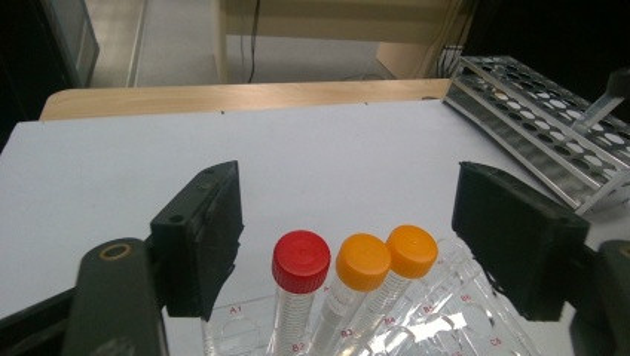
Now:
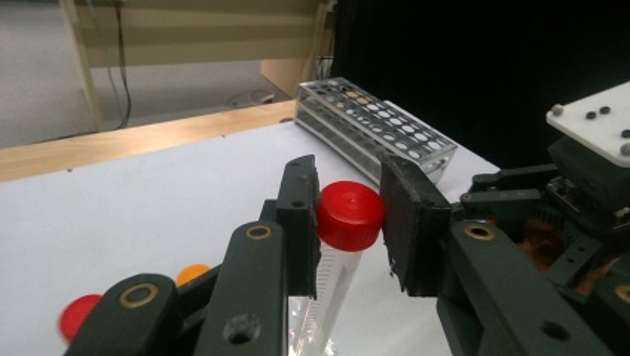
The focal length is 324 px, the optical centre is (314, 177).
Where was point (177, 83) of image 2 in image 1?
[295, 59]
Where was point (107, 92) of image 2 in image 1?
[236, 58]
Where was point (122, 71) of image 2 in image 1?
[252, 40]
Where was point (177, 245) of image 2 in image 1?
[322, 205]
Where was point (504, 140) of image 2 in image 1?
out of view
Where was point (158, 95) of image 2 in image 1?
[276, 68]
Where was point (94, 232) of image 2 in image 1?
[244, 174]
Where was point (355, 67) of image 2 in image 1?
hidden
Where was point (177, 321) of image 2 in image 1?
on the gripper
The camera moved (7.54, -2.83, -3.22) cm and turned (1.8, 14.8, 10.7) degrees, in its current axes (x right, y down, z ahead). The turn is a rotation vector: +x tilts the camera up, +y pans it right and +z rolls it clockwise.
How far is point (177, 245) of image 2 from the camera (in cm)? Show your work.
In image 1: (322, 205)
Lens distortion: small
With the camera's turn undone = (322, 205) rotated by (-1.8, -14.8, -10.7) degrees = (244, 222)
Disparity in x = 244 − 177 = 67 px
Pixels from centre = 244 − 314 = -70 px
Depth = (focal length × move right − pixels from centre × move ahead) / disparity = (324 × 7.54 − (-70) × (-3.22)) / 67 = (2442.96 − 225.4) / 67 = 2217.56 / 67 = 33.1 cm
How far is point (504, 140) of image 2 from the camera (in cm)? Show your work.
In image 1: out of view, so can't triangulate
Depth ≈ 105.7 cm
